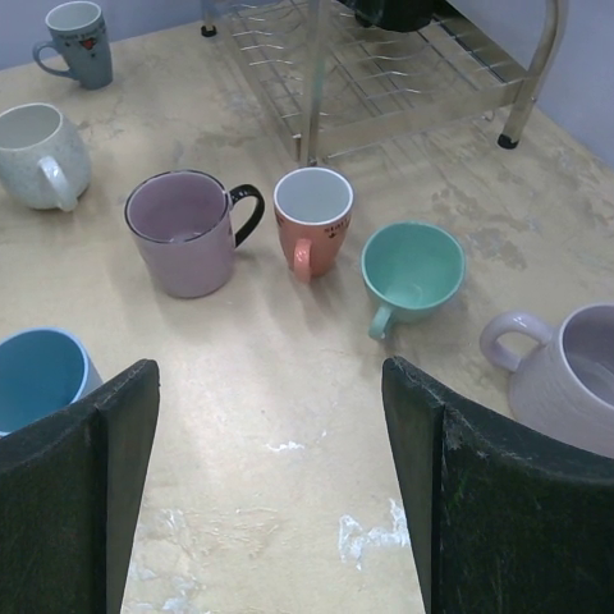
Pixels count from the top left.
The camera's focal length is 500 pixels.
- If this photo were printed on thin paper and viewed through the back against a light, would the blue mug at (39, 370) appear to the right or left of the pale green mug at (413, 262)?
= right
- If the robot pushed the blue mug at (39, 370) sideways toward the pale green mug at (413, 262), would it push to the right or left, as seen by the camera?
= right
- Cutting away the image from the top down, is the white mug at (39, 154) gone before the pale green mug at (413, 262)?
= yes
